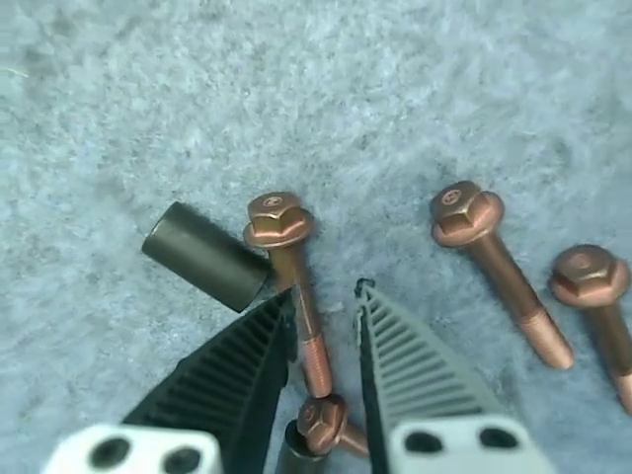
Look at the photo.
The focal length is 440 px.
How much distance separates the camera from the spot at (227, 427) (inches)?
3.3 inches

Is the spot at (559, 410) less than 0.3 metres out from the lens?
yep

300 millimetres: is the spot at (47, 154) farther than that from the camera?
nope

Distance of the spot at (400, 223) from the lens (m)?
0.133 metres

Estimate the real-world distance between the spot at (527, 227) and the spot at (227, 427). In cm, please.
10.0 centimetres

